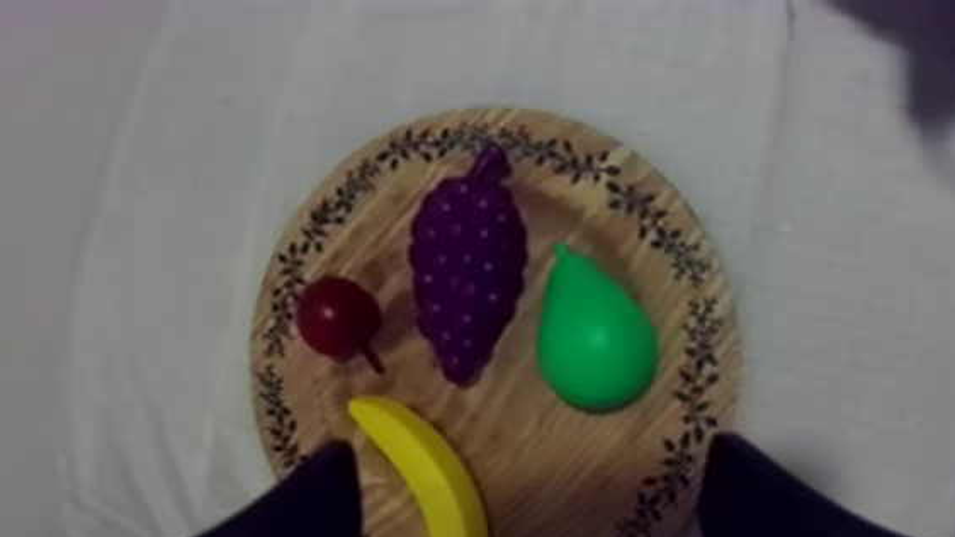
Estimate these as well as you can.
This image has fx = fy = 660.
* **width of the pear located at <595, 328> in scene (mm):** 62
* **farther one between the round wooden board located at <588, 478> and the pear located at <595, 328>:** round wooden board
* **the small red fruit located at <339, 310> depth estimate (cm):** 39.9
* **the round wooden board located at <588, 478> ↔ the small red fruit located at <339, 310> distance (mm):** 184
